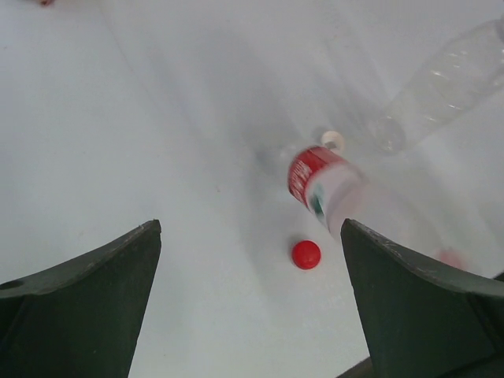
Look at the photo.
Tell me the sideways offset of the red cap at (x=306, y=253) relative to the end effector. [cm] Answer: Right by 6.0 cm
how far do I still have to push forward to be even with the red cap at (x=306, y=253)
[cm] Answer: About 8.3 cm
